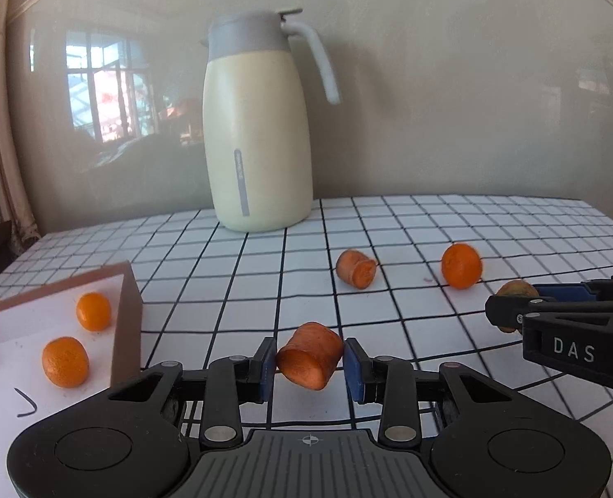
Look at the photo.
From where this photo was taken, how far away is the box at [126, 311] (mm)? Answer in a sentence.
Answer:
In this image, the depth of the box at [126, 311] is roughly 196 millimetres.
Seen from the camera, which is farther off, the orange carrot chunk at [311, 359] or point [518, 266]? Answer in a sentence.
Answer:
When the orange carrot chunk at [311, 359] and point [518, 266] are compared by camera distance, the farther is point [518, 266].
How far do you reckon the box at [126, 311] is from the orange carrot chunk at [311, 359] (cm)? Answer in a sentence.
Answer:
The real-world distance between the box at [126, 311] and the orange carrot chunk at [311, 359] is approximately 15.2 centimetres.
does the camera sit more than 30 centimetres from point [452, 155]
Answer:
yes
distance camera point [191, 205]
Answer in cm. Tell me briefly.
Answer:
Measured from the camera, point [191, 205] is 51.0 centimetres away.
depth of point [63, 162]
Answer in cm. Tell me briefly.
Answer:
The distance between the lens and point [63, 162] is 45.9 centimetres.
